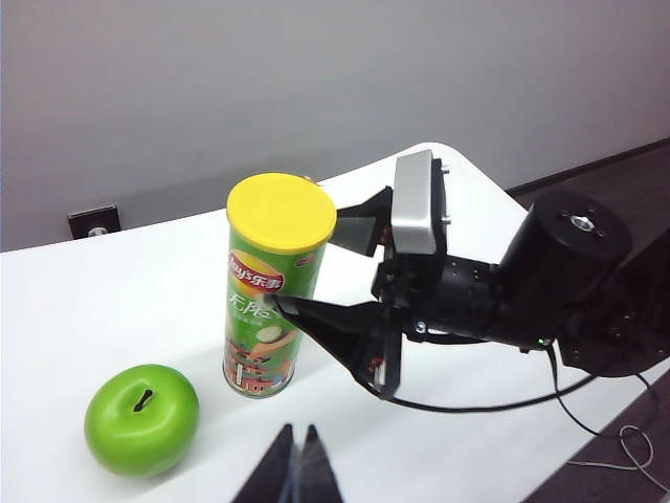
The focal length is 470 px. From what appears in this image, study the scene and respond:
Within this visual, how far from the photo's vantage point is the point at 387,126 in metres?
1.19

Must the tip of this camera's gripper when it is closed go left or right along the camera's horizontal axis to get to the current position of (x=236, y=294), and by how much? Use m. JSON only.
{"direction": "left", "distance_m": 0.065}

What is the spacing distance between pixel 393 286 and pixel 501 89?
122.0 centimetres

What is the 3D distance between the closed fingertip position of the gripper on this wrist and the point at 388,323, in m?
0.20

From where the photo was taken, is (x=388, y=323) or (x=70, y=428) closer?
(x=388, y=323)

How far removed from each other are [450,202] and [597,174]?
183.2 cm

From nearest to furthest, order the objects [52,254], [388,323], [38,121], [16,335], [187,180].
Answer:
[388,323]
[16,335]
[52,254]
[38,121]
[187,180]

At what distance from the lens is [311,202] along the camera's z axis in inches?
11.98

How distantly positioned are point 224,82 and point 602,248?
30.04 inches

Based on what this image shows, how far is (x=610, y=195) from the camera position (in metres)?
2.09

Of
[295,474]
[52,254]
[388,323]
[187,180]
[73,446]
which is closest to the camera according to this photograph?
[295,474]

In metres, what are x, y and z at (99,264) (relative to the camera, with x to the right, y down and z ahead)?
(-0.256, 0.012, 0.501)

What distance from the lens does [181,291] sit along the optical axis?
0.50 metres

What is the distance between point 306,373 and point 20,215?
0.67 meters

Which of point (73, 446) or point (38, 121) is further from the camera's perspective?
point (38, 121)

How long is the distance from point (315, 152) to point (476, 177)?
472 mm

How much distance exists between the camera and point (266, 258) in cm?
28.4

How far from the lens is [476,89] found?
1284 millimetres

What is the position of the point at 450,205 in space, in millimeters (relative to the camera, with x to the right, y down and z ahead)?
(154, -67, 683)

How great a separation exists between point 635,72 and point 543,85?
0.55 m

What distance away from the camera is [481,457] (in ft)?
1.43

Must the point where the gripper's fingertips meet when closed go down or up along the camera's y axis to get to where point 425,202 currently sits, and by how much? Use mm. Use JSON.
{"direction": "up", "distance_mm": 66}

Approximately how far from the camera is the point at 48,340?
435 mm

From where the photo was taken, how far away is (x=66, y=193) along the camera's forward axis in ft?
2.80

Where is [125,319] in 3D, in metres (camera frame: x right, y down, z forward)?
(-0.213, 0.064, 0.464)

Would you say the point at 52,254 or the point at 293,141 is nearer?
the point at 52,254

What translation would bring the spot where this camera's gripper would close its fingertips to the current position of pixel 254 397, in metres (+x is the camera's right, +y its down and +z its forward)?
(-0.072, 0.094, 0.340)
